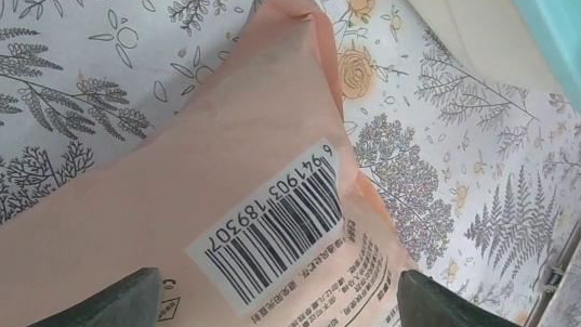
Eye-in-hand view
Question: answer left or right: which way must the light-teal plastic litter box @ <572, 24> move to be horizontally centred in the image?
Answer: Left.

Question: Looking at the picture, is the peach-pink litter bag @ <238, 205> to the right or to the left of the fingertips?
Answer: Left.

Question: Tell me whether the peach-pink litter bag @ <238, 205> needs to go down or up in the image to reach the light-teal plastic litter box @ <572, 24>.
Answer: Up.

